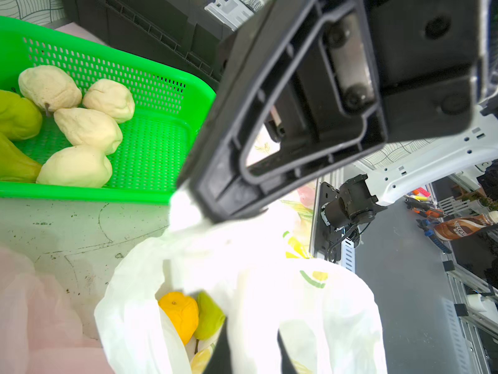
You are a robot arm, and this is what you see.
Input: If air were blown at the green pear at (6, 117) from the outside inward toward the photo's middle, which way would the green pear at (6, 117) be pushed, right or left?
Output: right
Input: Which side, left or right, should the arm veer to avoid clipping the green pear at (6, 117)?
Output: right
